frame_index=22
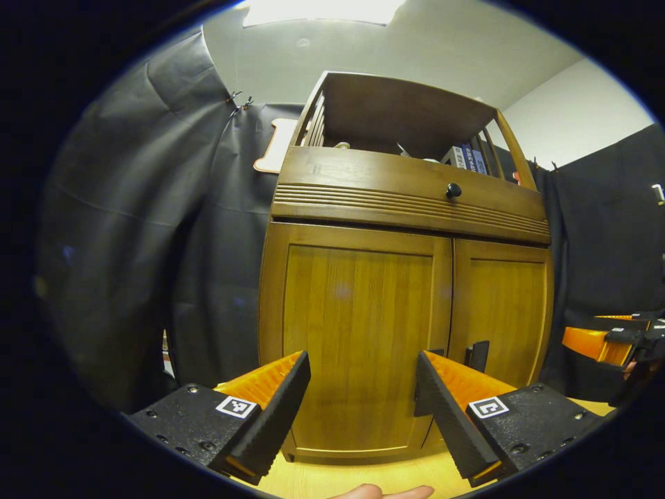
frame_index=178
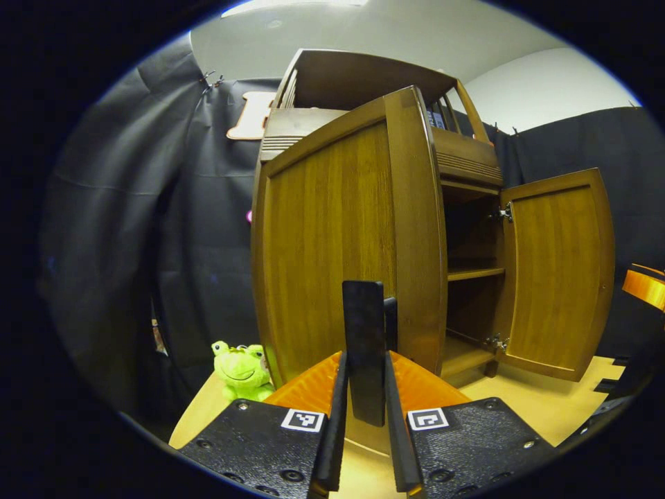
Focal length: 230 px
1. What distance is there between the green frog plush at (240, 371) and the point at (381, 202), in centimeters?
Close to 42.6 cm.
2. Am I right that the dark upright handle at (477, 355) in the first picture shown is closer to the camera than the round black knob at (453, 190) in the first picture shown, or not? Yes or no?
Yes
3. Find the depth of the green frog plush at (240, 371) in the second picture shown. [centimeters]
About 34.9 cm from the camera.
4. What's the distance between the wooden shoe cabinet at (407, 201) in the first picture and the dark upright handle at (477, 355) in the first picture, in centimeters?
That's roughly 27.4 cm.
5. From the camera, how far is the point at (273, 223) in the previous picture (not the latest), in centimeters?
I'd estimate 28.1 cm.
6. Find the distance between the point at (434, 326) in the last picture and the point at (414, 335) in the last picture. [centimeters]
I get 1.7 cm.
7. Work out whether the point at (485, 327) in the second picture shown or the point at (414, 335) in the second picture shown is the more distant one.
It's the point at (485, 327) in the second picture shown.
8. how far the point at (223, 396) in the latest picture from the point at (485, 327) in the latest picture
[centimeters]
Looks like 70.1 cm.
